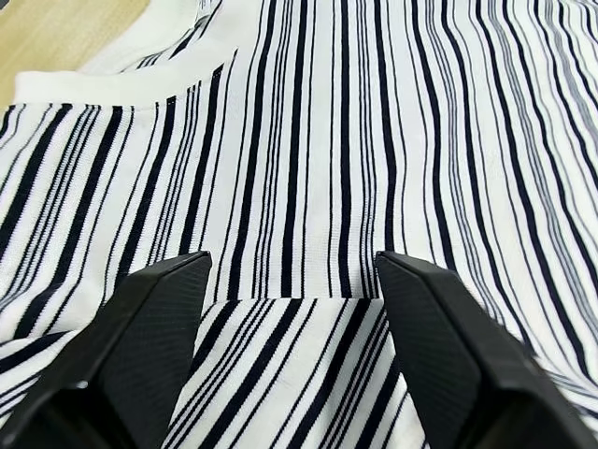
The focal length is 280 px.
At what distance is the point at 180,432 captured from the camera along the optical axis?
0.086 metres

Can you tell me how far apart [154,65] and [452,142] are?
0.154 metres

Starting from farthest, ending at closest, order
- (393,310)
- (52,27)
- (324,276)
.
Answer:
(52,27) → (324,276) → (393,310)

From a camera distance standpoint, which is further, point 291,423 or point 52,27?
point 52,27

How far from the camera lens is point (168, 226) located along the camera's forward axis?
0.119 metres

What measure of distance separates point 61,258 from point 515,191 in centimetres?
18.8

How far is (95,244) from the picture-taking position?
11.3 cm

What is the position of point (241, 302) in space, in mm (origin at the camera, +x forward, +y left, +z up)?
(107, 22, -23)

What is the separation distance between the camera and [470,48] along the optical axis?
153 mm

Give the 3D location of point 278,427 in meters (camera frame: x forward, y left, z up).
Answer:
(0.087, 0.006, -0.057)

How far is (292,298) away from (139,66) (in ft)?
0.465

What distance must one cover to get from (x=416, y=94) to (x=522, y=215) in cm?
7.6

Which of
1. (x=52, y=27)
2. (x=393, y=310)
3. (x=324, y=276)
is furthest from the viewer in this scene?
(x=52, y=27)

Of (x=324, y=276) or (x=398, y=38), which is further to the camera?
(x=398, y=38)

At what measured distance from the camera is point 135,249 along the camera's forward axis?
0.376 feet

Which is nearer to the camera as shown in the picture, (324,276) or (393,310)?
(393,310)

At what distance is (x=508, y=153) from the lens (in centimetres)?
13.0

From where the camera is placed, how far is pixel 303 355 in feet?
0.319

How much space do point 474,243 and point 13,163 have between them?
0.635 feet

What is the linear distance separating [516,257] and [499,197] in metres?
0.027

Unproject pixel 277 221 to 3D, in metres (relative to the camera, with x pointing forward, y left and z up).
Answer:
(0.119, 0.009, 0.008)

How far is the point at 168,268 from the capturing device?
0.075m

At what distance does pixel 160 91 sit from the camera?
14.2 cm
